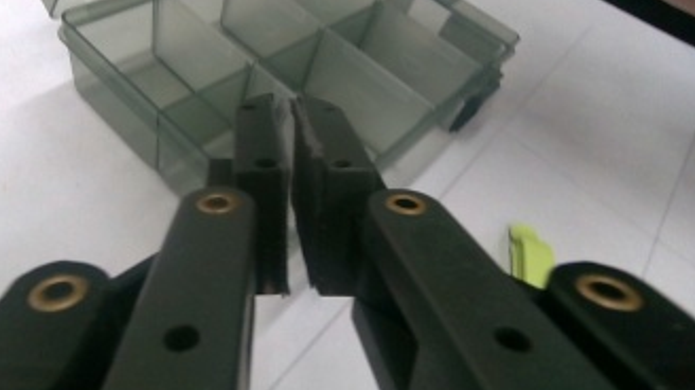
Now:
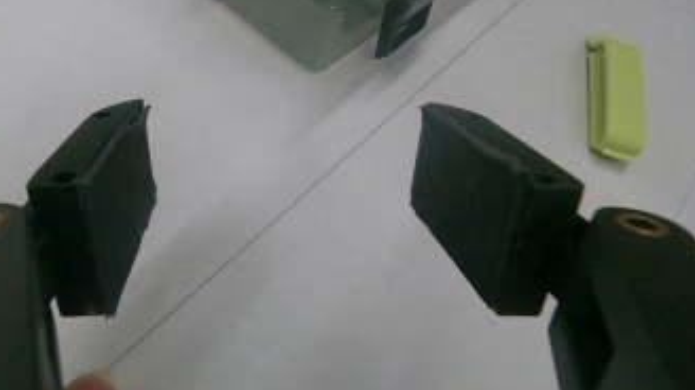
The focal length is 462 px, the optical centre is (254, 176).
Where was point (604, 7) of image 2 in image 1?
[524, 191]
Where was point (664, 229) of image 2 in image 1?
on the gripper
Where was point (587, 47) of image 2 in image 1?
[510, 238]
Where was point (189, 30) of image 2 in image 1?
[143, 224]
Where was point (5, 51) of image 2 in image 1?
out of view
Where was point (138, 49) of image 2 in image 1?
[92, 248]
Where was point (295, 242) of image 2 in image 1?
out of view
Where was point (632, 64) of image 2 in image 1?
[546, 265]
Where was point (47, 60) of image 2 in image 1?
out of view
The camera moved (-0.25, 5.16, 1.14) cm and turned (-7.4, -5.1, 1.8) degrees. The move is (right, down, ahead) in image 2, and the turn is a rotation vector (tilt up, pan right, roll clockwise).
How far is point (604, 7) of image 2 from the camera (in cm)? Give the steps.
In image 1: (524, 191)
Lens distortion: small
With the camera's turn undone = (524, 191) rotated by (7.4, 5.1, -1.8) degrees = (584, 121)
Disparity in y = 121 - 7 = 114 px
Pixels from centre = 121 - 176 = -55 px
Depth = (focal length * move down - pixels from centre * move ahead) / disparity = (462 * 5.16 - (-55) * 1.14) / 114 = (2383.92 - (-62.7)) / 114 = 2446.62 / 114 = 21.5 cm
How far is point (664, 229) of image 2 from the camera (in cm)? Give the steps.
In image 1: it moves with the camera, so can't triangulate
Estimated depth ~ 6.7 cm
